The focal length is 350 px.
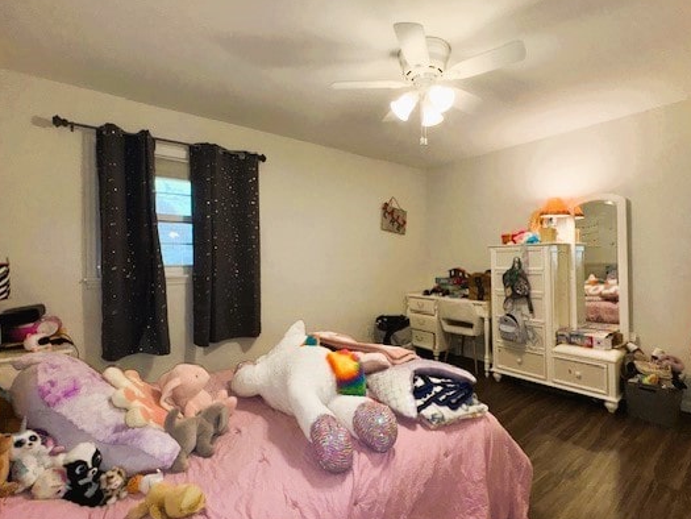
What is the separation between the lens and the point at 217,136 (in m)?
2.97

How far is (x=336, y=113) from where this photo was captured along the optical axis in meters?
2.78

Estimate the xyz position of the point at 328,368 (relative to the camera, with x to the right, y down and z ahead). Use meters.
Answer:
(-0.07, 0.46, 1.51)

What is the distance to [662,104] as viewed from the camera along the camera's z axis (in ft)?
8.33

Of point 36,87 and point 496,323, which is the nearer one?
point 36,87

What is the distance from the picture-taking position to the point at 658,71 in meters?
2.08

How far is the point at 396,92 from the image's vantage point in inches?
95.3

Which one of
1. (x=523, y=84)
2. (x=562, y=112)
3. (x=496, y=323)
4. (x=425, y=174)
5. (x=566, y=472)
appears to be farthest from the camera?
(x=425, y=174)

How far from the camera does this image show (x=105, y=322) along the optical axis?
2.43 metres

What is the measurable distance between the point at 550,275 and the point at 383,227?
1.83 metres

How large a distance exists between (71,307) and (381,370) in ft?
6.99

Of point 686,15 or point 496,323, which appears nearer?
point 686,15

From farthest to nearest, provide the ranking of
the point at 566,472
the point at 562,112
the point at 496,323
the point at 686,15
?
1. the point at 496,323
2. the point at 562,112
3. the point at 566,472
4. the point at 686,15

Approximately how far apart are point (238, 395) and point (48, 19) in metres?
2.02

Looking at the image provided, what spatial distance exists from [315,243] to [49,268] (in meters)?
1.97

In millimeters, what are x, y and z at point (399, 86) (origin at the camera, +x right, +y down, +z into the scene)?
(293, -920, 1863)

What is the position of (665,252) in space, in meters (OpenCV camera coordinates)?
(2.49, -0.06, 2.59)

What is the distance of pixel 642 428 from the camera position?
2.29 m

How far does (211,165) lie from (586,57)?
261cm

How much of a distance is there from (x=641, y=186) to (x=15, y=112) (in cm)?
441

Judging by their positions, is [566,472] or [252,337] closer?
[566,472]

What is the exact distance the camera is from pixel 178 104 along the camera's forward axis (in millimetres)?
2672

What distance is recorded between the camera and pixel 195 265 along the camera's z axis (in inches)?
109
